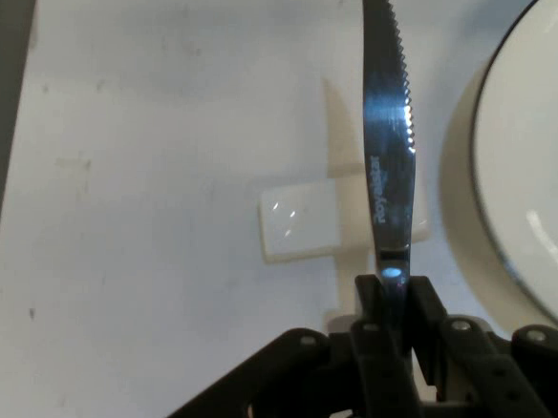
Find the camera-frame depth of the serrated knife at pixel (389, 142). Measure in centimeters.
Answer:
16.3
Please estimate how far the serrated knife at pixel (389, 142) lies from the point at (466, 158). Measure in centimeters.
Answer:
11.7
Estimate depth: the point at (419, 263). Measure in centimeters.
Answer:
26.1
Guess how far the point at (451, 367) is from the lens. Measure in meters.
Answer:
0.125
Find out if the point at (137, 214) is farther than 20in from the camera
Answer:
No
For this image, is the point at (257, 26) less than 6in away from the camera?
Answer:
No
